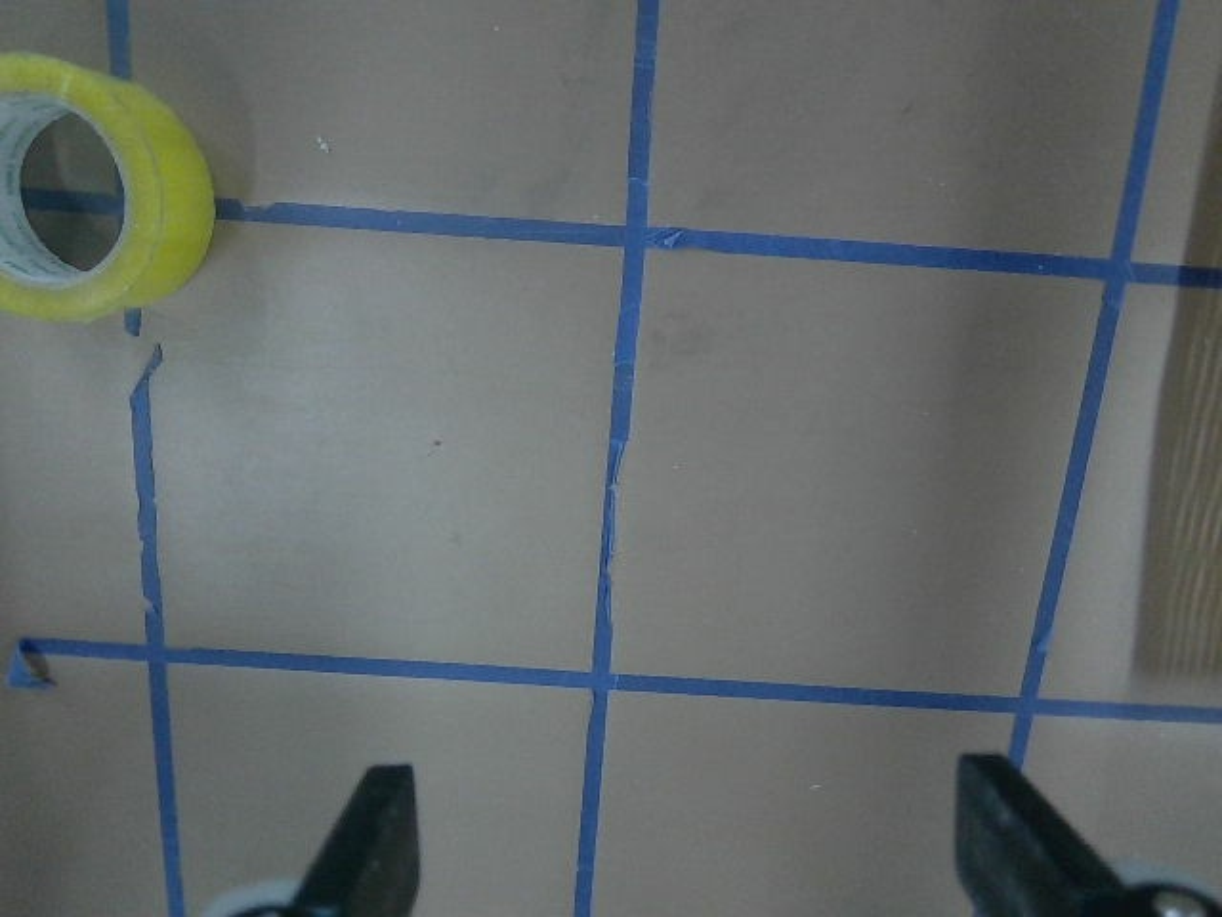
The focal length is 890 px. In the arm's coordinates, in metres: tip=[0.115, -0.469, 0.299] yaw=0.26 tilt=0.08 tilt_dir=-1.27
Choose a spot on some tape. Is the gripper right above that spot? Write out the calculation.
Tape: at (159, 249)
Spot straight below the gripper: (636, 456)
Offset right in the image ≈ -0.209 m
Offset up in the image ≈ 0.107 m
Image right, in the arm's axes = (cos(yaw), sin(yaw)) = (cos(0.26), sin(0.26)) = (0.966, 0.257)
Image up, in the arm's axes = (-sin(yaw), cos(yaw)) = (-0.257, 0.966)
Move = offset right × image right + offset up × image up = -0.209 × (0.966, 0.257) + 0.107 × (-0.257, 0.966) = (-0.229, 0.050) m
Goal = tip + move = (0.115, -0.469) + (-0.229, 0.050) = (-0.114, -0.419) m
Distance to move = √((-0.229)² + 0.050²) = 0.234 m
Lined up (within 0.02 m)? 0.234 ≥ 0.02, so no
